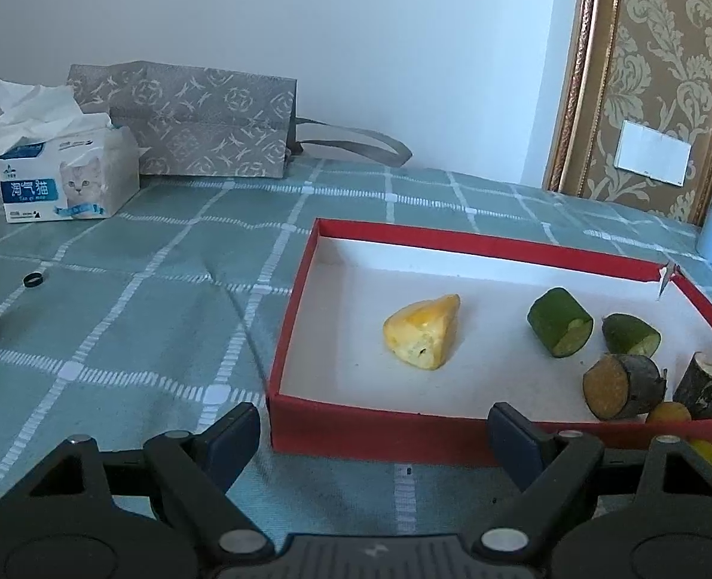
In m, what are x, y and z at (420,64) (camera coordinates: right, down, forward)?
(0.107, -0.386, 0.695)

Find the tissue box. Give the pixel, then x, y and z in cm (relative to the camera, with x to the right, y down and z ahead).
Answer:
[61, 180], at (-27.1, -10.1, 33.8)

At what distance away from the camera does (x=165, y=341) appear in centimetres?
23.3

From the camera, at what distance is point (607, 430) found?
16.3 cm

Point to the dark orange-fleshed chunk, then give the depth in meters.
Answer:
(622, 393), 0.194 meters

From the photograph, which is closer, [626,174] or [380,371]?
[380,371]

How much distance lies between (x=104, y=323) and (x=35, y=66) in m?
0.823

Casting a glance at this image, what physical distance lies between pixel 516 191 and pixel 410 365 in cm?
43.9

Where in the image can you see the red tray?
(293, 317)

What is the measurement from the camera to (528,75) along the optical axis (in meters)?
0.695

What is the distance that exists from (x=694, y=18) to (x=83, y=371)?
993 mm

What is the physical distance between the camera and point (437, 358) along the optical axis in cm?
22.6

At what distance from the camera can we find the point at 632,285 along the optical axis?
334 mm

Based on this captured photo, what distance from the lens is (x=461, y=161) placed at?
77.7cm

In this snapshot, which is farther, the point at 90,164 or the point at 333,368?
the point at 90,164

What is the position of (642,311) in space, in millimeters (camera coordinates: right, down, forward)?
(236, 17, 315)

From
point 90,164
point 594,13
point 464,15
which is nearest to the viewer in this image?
point 90,164

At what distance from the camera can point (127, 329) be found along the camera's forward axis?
238mm

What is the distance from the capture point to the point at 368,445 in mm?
171

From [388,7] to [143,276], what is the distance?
2.041ft
